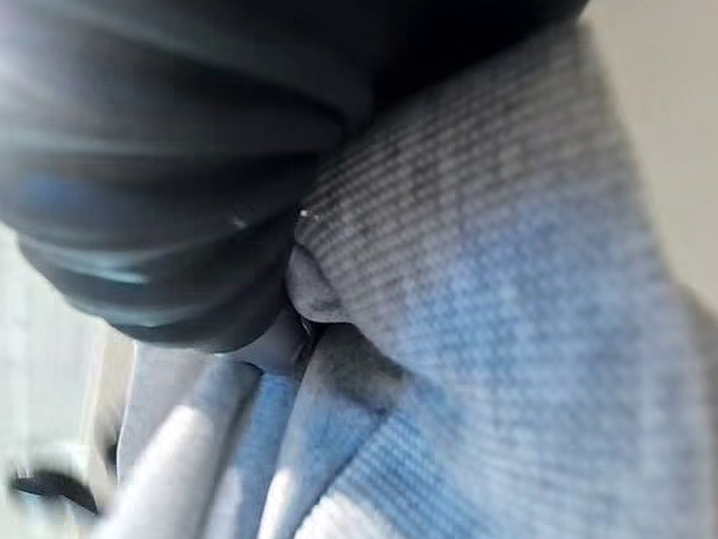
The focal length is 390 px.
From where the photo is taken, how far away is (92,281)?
0.219ft

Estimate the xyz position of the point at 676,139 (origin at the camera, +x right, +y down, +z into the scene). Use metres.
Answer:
(0.075, -0.031, 0.096)

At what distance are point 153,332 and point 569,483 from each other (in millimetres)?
79

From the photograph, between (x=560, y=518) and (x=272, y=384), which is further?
(x=272, y=384)

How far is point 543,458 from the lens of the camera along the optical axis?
0.211 ft

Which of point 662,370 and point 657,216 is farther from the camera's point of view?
point 657,216

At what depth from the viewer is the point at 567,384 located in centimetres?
6.1

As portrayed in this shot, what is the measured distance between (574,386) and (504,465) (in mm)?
19

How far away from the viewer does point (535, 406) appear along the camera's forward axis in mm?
64

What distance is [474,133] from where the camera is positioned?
0.064 meters

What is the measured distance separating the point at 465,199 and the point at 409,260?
0.047ft

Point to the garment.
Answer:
(500, 315)

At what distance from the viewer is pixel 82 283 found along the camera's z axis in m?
0.067

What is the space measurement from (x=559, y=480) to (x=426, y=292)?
3.7cm

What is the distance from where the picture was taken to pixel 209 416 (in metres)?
0.098

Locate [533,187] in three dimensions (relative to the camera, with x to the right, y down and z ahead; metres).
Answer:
(0.027, -0.013, 0.061)

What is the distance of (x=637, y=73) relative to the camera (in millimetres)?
100

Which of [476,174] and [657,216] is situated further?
[657,216]
